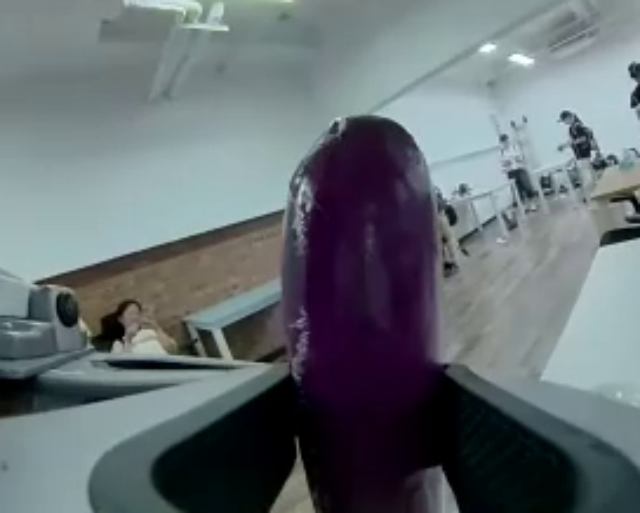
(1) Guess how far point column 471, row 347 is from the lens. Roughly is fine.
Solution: roughly 235 cm
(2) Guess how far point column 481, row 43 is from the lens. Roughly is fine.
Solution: roughly 246 cm
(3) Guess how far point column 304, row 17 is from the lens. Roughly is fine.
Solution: roughly 322 cm
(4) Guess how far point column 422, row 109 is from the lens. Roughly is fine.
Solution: roughly 484 cm
